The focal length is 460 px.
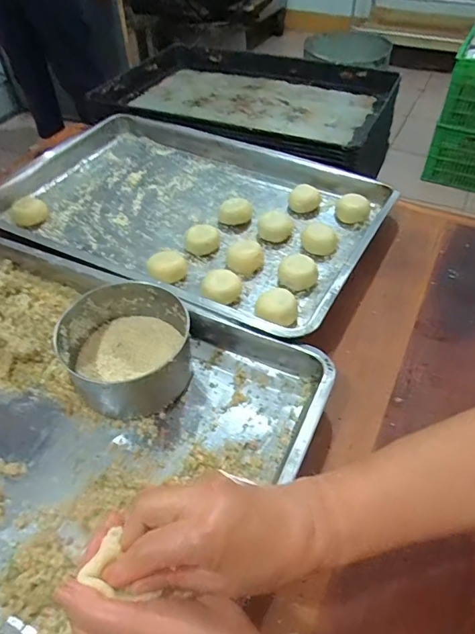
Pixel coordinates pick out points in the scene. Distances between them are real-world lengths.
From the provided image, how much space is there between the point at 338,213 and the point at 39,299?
0.476 metres

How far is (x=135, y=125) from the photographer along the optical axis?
2.999 ft

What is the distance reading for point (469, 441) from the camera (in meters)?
0.324

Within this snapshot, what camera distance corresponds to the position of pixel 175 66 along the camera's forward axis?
3.846 feet

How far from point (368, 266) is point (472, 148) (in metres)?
1.448

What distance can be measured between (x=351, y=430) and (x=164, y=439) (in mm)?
204

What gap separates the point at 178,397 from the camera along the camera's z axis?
52.3cm

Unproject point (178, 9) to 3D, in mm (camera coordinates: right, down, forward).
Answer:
(-242, -1270, 1886)

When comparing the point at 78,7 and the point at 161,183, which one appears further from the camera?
the point at 78,7

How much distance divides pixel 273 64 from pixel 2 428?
1013 mm

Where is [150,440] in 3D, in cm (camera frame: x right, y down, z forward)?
(-9.2, 13.1, 48.5)

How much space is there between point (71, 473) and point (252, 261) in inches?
14.30

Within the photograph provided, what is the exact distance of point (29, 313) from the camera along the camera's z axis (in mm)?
579

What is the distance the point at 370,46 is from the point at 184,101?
3.596ft

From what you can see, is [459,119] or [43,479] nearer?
[43,479]

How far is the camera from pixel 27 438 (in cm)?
49.2

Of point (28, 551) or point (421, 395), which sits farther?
point (421, 395)

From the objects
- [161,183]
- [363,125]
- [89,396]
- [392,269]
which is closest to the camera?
[89,396]

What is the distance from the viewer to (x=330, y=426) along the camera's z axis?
1.637 ft

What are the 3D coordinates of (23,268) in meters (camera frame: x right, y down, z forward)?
(-0.311, -0.070, 0.662)

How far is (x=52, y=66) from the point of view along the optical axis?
179.6 centimetres

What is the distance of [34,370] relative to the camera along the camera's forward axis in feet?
1.777

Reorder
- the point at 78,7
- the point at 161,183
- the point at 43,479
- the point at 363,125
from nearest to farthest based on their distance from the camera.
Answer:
the point at 43,479 → the point at 161,183 → the point at 363,125 → the point at 78,7
